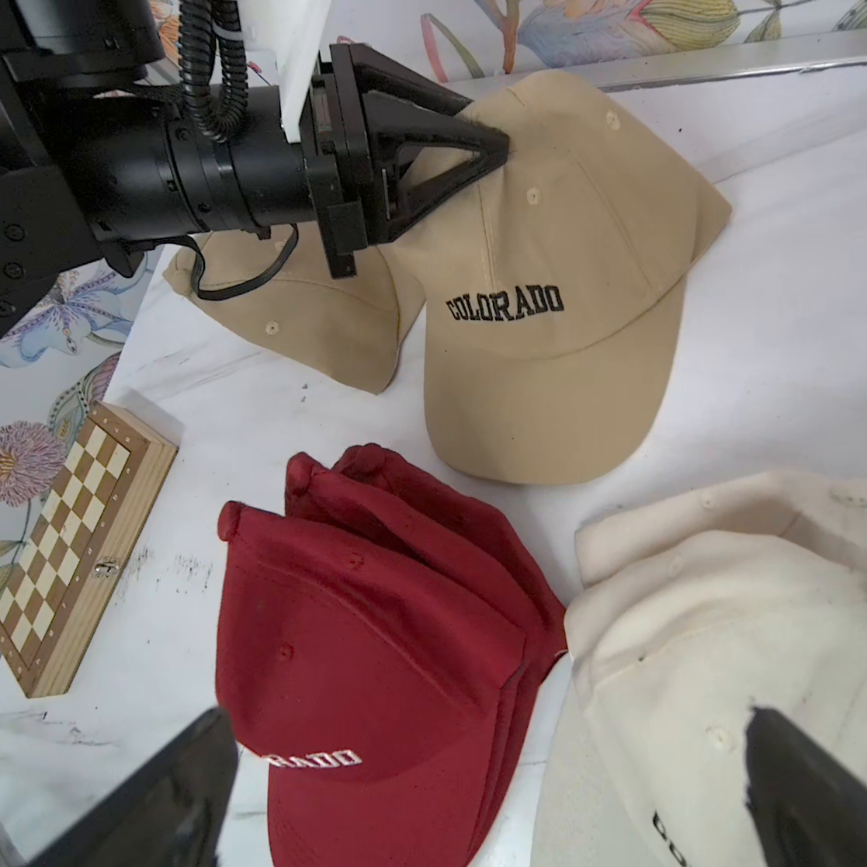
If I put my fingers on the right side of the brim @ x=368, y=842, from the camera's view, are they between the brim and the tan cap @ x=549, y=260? yes
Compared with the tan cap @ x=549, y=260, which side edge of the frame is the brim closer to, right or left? left
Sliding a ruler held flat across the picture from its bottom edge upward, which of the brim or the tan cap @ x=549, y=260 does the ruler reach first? the brim
